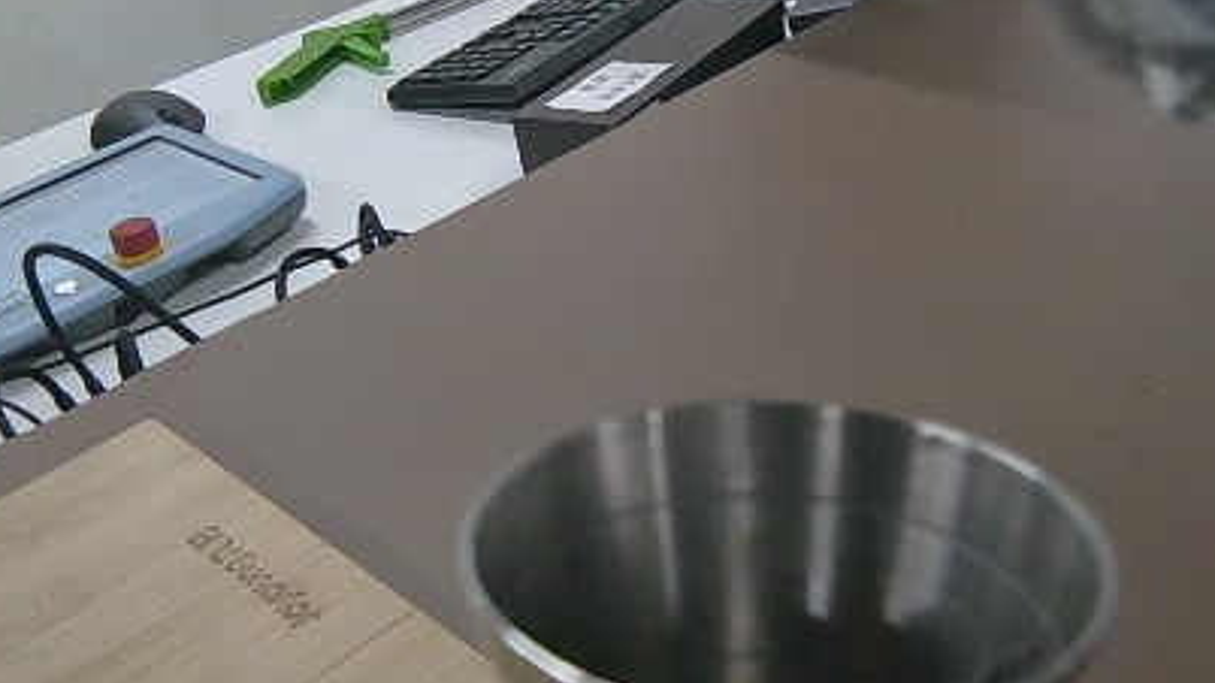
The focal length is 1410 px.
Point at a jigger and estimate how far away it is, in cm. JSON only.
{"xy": [793, 636], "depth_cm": 16.6}
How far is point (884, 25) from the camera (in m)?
0.832
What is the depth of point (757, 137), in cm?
71.6
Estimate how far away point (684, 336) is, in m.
0.552
